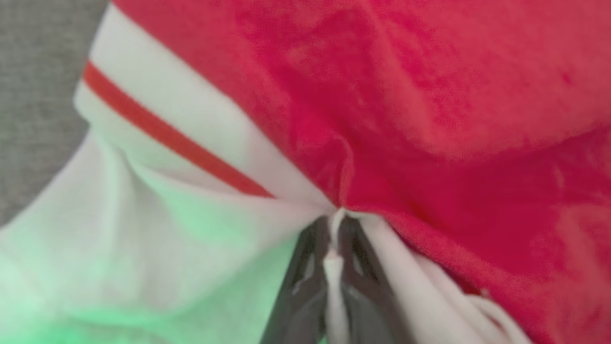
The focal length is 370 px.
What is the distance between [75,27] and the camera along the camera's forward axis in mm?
79

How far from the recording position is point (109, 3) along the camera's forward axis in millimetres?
81

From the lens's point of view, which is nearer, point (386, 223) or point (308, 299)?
point (308, 299)

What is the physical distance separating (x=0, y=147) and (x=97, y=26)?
0.031 metres

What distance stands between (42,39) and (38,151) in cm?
2.3

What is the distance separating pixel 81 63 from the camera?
0.079 m

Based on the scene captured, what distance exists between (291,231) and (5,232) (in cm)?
5.8

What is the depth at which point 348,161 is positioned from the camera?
96 mm

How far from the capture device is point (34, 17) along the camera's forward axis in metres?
0.077

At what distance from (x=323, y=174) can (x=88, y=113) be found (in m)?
0.053

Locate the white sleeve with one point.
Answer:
(116, 272)

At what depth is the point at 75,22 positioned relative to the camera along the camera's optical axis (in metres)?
0.079

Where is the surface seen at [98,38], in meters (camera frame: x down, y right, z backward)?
(-0.028, -0.043, -0.079)

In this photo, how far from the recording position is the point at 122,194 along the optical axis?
3.29 inches

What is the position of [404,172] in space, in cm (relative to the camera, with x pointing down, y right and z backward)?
(0.0, 2.7, -9.9)

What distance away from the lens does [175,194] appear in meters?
0.087
